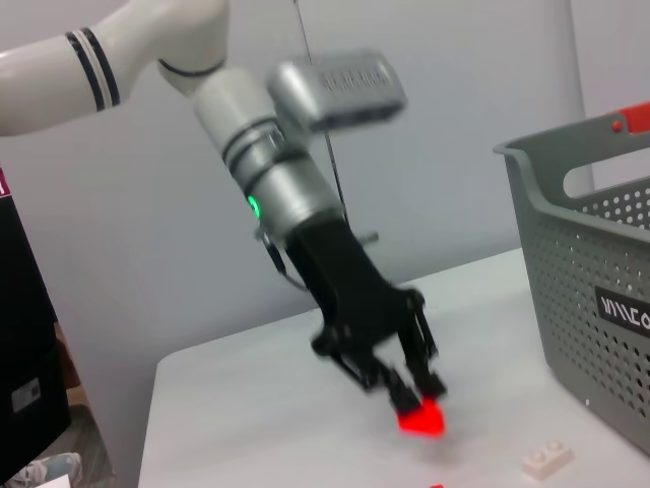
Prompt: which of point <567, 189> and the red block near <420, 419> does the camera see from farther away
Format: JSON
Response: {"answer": "point <567, 189>"}

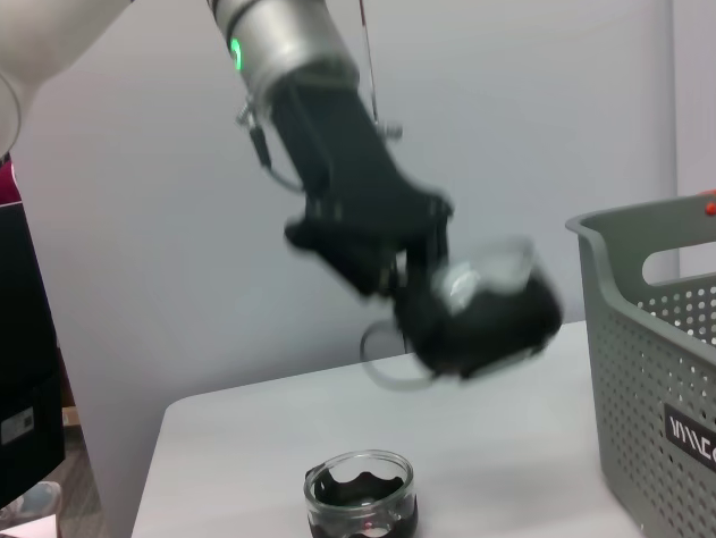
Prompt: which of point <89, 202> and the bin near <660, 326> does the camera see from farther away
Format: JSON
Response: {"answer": "point <89, 202>"}

